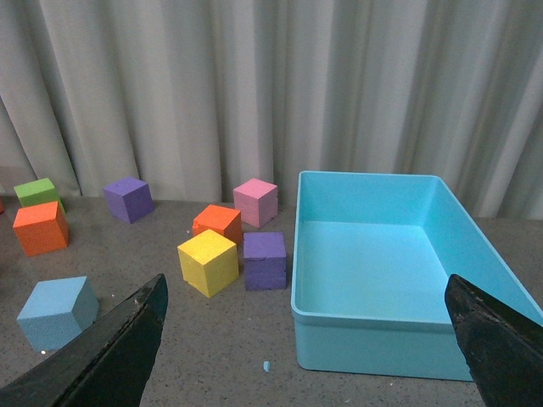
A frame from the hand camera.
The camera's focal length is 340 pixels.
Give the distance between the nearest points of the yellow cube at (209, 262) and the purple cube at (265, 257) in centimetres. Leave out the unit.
1.0
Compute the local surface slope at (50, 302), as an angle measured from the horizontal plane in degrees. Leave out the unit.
2
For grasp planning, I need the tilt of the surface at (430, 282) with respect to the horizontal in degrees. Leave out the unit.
0
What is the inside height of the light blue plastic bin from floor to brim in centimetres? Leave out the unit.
9.6
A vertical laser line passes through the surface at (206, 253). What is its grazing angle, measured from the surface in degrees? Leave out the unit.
88
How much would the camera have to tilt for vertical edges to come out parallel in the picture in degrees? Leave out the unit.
29
